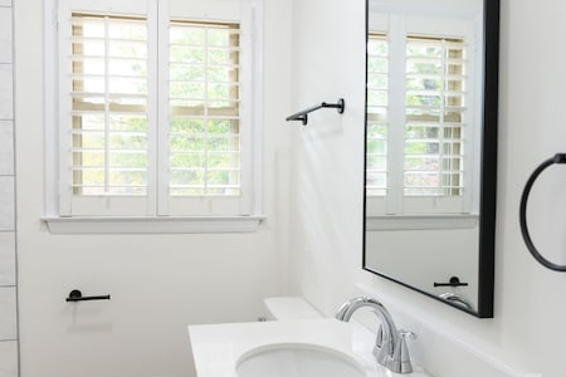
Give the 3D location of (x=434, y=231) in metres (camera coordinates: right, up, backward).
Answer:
(0.37, -0.11, -1.18)

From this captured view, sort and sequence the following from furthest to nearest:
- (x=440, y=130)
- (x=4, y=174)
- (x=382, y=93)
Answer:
1. (x=4, y=174)
2. (x=382, y=93)
3. (x=440, y=130)

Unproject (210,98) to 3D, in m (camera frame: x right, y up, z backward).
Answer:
(-0.35, 0.44, -2.22)

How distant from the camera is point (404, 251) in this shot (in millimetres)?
1295

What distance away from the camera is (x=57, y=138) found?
2.06 meters

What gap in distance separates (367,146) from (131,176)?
117 cm

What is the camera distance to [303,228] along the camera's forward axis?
2.13 m

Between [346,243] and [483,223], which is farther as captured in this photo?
[346,243]

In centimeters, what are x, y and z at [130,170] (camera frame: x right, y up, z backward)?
(-71, 9, -212)

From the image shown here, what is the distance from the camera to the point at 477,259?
39.3 inches

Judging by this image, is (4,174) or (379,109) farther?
(4,174)

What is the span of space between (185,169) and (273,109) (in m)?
0.53

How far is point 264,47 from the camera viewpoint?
2295 mm

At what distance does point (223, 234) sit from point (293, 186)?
16.6 inches

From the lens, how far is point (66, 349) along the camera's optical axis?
2.11 metres

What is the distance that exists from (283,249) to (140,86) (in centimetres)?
106

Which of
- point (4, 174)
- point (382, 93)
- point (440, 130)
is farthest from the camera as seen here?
point (4, 174)

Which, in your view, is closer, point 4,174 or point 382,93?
point 382,93

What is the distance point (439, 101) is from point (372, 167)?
354 millimetres

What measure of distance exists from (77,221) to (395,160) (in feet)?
4.89

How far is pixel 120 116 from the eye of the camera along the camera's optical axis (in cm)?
211

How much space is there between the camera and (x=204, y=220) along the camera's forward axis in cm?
224

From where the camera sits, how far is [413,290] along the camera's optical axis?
4.16 ft
